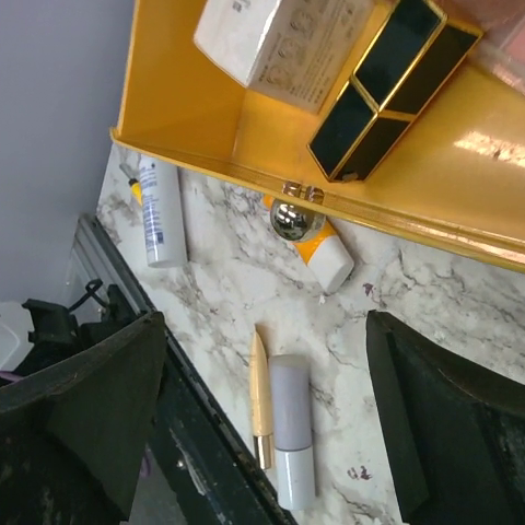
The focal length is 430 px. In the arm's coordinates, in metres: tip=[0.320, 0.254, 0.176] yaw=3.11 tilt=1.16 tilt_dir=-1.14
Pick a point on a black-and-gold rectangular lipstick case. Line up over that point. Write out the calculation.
Black-and-gold rectangular lipstick case: pixel (426, 37)
Where the gripper would land: (467, 311)
Gap right in the image ~ 0.050 m, after correcting for the viewing angle (in raw pixels, the point is left of the landing spot)
Gap up in the image ~ 0.094 m
Image right, in the arm's axes = (cos(yaw), sin(yaw)) = (cos(3.11), sin(3.11)) = (-1.000, 0.032)
Image up, in the arm's axes = (-sin(yaw), cos(yaw)) = (-0.032, -1.000)
Move = gap right * image right + gap up * image up = 0.050 * (-1.000, 0.032) + 0.094 * (-0.032, -1.000) = (-0.053, -0.092) m
New position = tip + move = (0.320, 0.254) + (-0.053, -0.092) = (0.267, 0.162) m
Length of the move = sqrt((-0.053)**2 + (-0.092)**2) = 0.106 m
Already lined up (within 0.02 m)? 0.106 >= 0.02, so no
